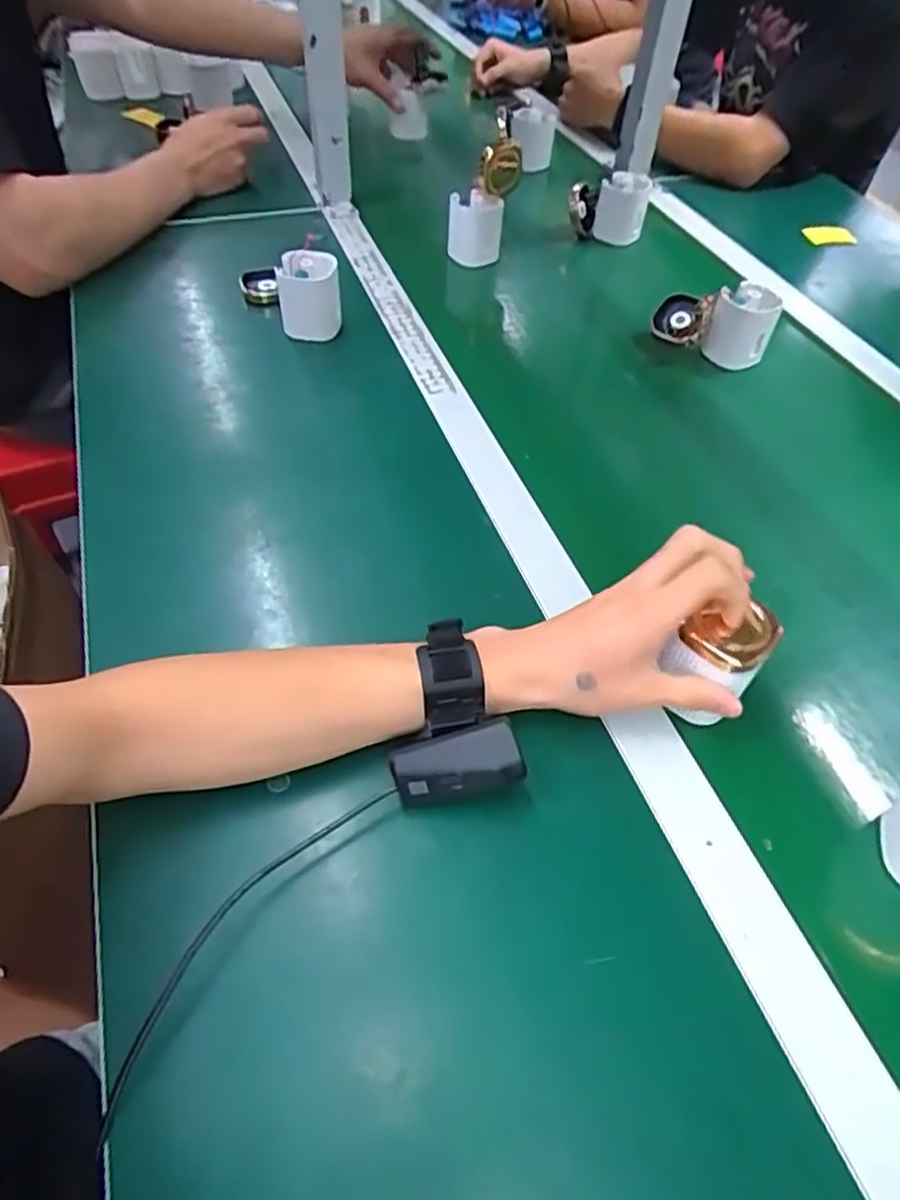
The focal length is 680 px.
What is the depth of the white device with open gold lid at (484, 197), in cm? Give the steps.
Edge pixels: (501, 136), (465, 268)
Physical size ≈ 15.7 cm
Size in the image = √((501 − 465)² + (268 − 136)²) = 137 px
Depth = focal length × physical size ÷ size in the image = 680 × 15.7 ÷ 137 = 77.9 cm
